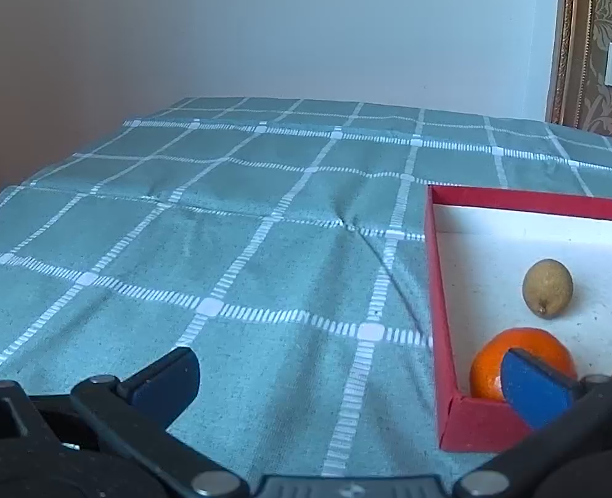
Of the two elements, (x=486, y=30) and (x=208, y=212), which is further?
(x=486, y=30)

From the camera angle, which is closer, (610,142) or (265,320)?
(265,320)

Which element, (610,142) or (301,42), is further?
(301,42)

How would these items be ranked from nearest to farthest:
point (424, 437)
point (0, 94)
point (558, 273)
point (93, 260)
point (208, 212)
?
point (424, 437) < point (558, 273) < point (93, 260) < point (208, 212) < point (0, 94)

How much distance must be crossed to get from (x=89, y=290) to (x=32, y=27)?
82.9 cm

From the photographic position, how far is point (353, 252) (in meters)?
0.30

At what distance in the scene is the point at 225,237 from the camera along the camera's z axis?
317mm

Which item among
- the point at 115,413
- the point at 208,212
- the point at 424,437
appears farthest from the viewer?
the point at 208,212

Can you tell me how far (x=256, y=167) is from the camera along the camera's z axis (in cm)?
42.9

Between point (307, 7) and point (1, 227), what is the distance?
654 mm

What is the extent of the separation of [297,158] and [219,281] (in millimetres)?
216

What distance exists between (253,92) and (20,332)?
0.71 metres

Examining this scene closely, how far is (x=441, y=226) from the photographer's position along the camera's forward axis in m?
0.31

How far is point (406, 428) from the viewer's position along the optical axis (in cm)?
17.7

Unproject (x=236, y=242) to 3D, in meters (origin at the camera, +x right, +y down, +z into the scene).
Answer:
(-0.047, -0.004, 0.310)

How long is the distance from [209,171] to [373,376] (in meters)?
0.28

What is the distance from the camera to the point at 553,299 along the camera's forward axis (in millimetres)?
224

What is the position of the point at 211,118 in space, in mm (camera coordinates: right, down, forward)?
(-123, -166, 567)

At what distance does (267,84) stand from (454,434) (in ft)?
2.60

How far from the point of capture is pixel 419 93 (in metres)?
0.82

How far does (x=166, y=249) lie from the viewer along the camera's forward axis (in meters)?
0.30

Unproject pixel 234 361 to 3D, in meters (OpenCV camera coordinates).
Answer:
(-0.035, 0.054, 0.216)

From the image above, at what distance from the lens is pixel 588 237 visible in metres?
0.29
